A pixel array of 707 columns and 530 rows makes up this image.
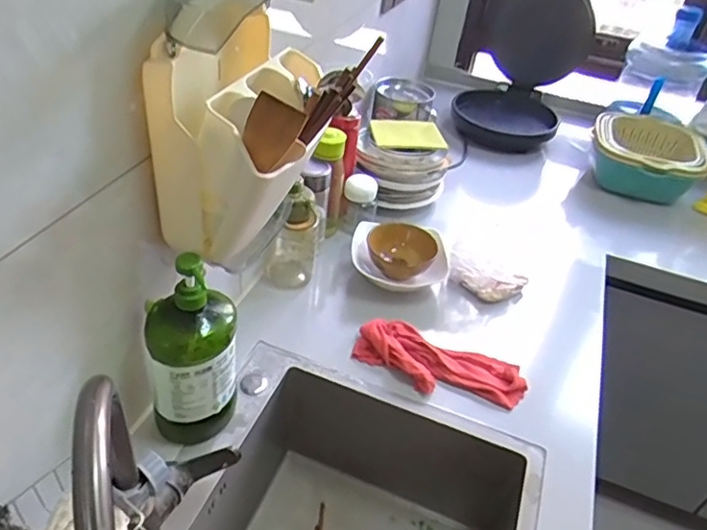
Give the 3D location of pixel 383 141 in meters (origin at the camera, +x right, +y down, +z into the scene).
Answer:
(0.063, -0.261, 1.230)

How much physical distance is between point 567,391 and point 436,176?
512 millimetres

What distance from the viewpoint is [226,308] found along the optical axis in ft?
2.306

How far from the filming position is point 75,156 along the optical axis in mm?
512

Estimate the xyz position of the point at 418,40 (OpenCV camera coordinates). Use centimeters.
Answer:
(17.5, -60.8, 158.3)

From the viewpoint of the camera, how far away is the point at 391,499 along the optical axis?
957mm

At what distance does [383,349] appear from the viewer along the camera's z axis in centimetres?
90.6

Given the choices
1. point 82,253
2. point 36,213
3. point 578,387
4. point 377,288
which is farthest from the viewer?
point 578,387

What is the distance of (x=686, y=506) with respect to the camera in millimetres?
1579

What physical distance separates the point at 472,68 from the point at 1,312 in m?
1.528

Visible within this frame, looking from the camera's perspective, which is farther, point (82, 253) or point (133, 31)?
point (82, 253)

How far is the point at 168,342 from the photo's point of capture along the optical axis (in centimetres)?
65.6

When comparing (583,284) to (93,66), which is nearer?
(93,66)

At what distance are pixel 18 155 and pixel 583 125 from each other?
4.960 ft

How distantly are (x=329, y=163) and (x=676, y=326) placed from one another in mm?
857

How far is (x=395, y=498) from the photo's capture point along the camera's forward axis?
0.956 m

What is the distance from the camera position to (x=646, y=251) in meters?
1.474

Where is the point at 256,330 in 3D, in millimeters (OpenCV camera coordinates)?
(-154, 105, 915)

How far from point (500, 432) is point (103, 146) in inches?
25.27

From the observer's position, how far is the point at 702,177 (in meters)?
1.394

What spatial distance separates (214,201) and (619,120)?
1.242 meters

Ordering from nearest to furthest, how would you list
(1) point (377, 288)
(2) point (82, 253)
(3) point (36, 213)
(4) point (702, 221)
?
(3) point (36, 213)
(2) point (82, 253)
(1) point (377, 288)
(4) point (702, 221)

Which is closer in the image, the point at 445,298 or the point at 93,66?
the point at 93,66
